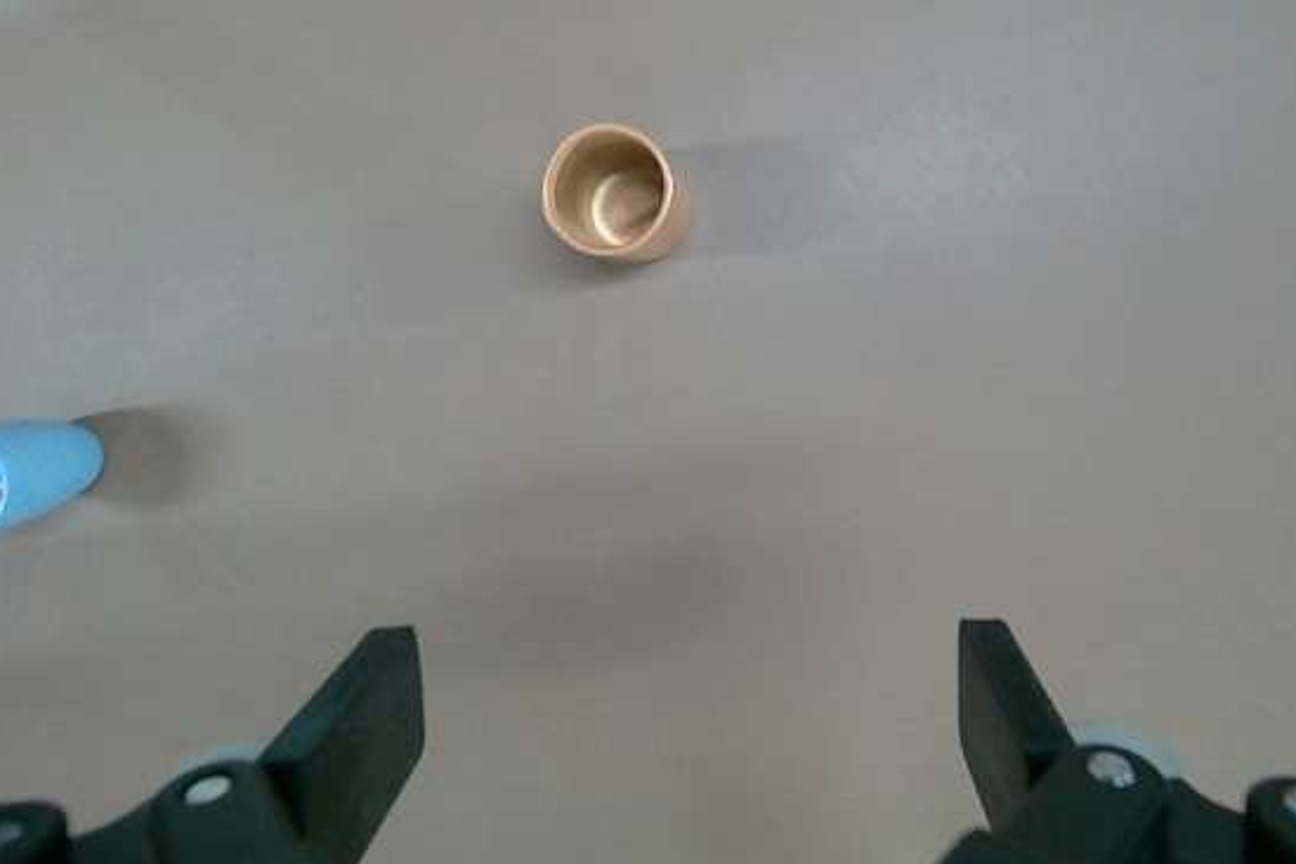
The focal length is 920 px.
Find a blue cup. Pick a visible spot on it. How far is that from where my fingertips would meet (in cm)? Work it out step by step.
Where the fingertips would meet: at (691, 638), depth ≈ 16.4 cm
Blue cup: at (46, 461), depth ≈ 64.3 cm
Ahead = object depth − fingertip depth = 64.3 − 16.4 = 47.9 cm
Right of the fingertips ≈ -49.1 cm
Down from the fingertips ≈ 5.1 cm
Distance = √(ahead² + right² + down²) = √(47.9² + (-49.1)² + 5.1²) = 68.8 cm
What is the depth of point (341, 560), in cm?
70.2
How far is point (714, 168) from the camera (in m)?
0.679
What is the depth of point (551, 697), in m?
0.698
